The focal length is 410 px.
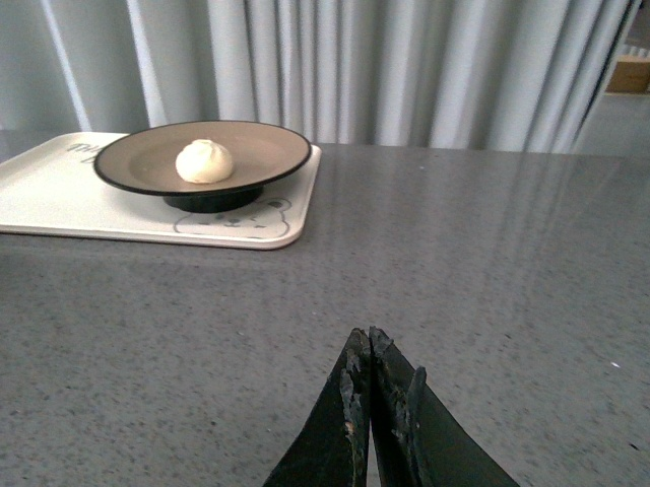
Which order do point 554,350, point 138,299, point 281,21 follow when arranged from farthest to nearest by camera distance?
point 281,21 > point 138,299 > point 554,350

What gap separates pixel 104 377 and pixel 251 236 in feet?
0.583

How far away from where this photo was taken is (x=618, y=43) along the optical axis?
21.29 inches

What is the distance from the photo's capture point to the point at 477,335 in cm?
28.3

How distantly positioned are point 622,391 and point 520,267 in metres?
0.133

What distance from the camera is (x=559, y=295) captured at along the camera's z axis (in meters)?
0.323

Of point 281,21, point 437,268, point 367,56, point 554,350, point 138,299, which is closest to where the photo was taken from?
point 554,350

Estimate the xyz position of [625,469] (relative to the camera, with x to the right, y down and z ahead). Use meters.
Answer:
(0.151, 0.112, 0.203)

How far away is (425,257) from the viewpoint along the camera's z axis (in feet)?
1.209

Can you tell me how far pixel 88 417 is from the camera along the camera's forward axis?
8.79 inches

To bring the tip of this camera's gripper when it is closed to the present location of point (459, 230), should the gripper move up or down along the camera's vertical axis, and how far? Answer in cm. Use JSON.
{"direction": "up", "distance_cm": 4.1}

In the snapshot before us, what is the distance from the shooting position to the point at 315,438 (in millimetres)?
64

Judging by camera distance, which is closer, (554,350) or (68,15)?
(554,350)

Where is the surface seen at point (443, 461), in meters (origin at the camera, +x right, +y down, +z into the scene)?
(0.018, 0.032, 0.060)

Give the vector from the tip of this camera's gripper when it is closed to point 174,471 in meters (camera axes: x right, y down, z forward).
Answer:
(-0.083, 0.088, 0.098)

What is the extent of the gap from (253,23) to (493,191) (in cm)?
38.6

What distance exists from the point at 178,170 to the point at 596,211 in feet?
1.522

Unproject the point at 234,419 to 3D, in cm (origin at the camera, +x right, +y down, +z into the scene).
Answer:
(-5.1, 9.5, 22.3)

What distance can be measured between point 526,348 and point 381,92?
0.460 m

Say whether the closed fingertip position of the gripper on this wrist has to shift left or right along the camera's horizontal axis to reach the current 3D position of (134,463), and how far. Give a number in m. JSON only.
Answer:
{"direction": "left", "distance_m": 0.104}

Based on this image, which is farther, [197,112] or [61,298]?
[197,112]

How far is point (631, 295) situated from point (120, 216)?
1.555 ft

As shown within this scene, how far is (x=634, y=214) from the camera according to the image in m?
0.449

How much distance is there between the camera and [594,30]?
20.89 inches

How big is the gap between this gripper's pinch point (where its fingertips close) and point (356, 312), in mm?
203

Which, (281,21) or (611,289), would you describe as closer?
(611,289)

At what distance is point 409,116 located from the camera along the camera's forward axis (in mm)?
625
